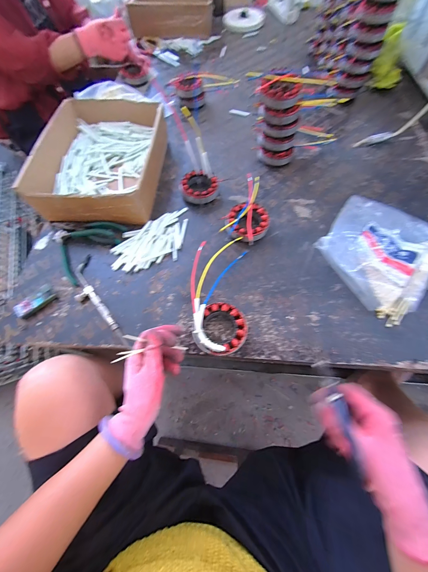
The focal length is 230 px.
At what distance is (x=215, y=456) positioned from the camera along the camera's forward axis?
2.461 ft

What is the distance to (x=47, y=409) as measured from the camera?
1.033ft

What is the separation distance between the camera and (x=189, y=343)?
0.391 meters

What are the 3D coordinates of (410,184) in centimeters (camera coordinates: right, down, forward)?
(46.7, -24.1, 53.8)

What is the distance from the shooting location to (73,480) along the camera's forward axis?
26.8 centimetres

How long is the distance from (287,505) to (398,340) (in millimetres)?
332

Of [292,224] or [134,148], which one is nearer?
[292,224]

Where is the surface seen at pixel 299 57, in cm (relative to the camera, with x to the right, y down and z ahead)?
(31.0, -82.1, 81.5)

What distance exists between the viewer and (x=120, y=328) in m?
0.397

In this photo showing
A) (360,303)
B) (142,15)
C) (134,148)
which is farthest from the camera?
(142,15)

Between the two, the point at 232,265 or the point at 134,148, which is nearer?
the point at 232,265

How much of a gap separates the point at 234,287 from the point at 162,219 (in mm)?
222

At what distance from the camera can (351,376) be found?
0.692 meters

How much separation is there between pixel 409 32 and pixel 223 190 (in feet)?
2.501

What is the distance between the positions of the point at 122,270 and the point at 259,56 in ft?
3.045

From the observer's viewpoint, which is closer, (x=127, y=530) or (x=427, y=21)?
(x=127, y=530)

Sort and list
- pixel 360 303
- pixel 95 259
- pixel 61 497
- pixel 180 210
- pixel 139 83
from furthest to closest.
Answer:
pixel 139 83
pixel 180 210
pixel 95 259
pixel 360 303
pixel 61 497

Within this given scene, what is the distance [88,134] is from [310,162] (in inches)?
22.67

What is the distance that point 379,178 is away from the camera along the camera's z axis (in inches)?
21.41

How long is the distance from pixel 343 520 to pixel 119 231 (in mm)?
634

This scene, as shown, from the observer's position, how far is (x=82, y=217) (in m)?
0.476

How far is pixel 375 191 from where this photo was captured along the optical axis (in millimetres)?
530

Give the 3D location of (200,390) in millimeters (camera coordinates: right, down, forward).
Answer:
(-53, 404, 877)
